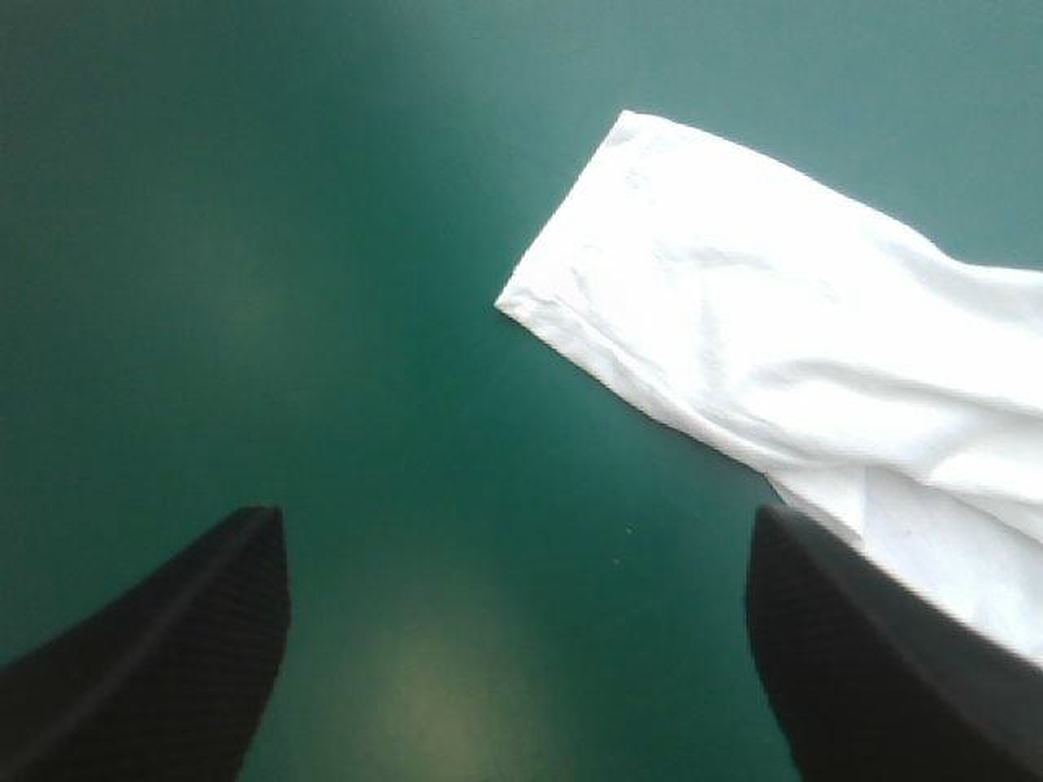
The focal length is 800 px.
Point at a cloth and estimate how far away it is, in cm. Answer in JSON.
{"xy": [779, 321], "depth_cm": 33.0}
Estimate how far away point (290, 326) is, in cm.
37.9
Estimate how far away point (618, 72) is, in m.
0.363
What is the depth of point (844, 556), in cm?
10.0
